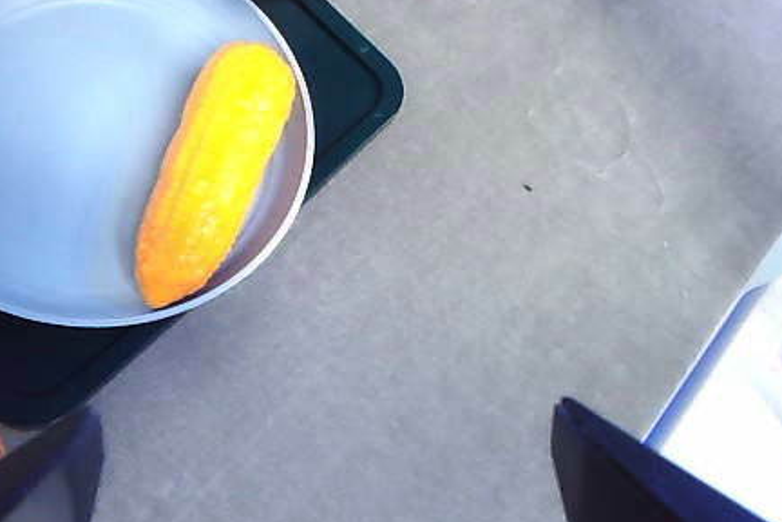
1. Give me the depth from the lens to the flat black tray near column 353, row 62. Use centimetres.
45.9 cm
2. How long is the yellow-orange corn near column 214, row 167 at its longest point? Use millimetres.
133 mm
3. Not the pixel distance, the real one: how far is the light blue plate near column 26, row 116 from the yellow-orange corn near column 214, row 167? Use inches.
4.3 in
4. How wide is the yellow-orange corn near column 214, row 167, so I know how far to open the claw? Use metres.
0.046 m
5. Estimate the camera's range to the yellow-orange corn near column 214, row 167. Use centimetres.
36.1 cm
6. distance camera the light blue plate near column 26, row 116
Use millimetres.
400 mm
